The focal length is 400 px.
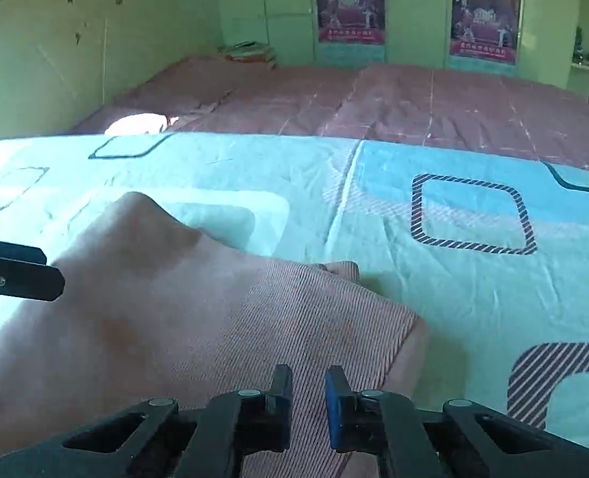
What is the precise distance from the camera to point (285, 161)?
0.405 metres

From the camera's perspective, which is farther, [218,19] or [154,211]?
[218,19]

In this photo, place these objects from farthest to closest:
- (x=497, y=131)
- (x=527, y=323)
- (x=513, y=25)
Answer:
(x=513, y=25)
(x=497, y=131)
(x=527, y=323)

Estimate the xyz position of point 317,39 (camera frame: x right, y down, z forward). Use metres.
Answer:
(0.121, -1.175, 2.149)

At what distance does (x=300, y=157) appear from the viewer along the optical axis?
1.347 feet

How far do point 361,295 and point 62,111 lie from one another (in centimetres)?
140.7

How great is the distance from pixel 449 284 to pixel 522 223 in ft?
0.363

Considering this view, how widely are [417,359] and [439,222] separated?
0.491 feet

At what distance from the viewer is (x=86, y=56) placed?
1.265m

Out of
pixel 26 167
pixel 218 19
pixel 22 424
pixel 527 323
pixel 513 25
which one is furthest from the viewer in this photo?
pixel 218 19

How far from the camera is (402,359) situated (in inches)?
7.54

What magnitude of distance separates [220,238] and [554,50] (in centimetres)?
232.8

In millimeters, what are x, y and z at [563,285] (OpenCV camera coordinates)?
(195, 29, 244)

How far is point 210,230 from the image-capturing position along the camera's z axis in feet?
1.068

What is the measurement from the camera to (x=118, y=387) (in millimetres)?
180

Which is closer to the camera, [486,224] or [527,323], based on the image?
[527,323]

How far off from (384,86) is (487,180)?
1097 mm

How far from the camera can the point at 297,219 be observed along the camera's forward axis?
1.071 ft

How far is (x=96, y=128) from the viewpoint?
123.2 cm

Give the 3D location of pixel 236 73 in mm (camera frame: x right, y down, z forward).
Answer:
(-265, -759, 1714)

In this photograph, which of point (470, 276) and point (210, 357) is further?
point (470, 276)

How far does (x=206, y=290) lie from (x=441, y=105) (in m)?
1.162

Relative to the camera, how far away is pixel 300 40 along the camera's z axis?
218.2 centimetres
